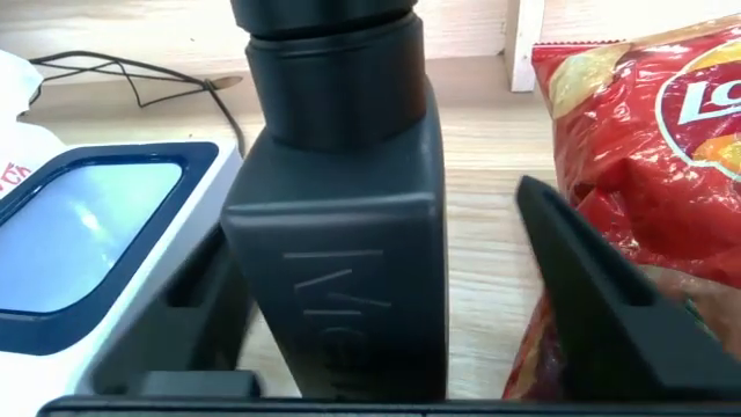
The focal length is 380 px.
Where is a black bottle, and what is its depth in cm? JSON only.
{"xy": [332, 216], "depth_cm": 5.8}
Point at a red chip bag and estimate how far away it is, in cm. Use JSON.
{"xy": [642, 94], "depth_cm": 12.7}
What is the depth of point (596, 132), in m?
0.132
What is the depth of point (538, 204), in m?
0.114
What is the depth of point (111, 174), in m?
0.157
